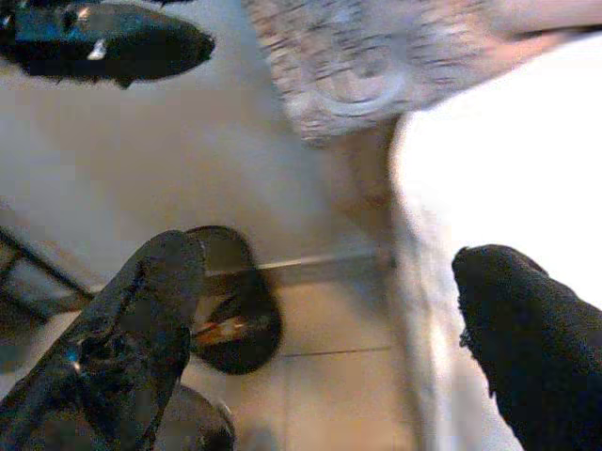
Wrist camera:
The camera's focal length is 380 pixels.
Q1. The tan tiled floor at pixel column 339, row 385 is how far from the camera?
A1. 82.0 centimeters

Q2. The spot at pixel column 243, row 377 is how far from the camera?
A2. 87.9 centimeters

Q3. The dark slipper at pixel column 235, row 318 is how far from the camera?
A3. 86.8 centimeters

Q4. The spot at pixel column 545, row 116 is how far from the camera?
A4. 24.7 centimeters

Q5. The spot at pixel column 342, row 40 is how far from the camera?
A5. 21.5 centimeters

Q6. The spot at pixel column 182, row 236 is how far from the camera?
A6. 9.6 centimeters

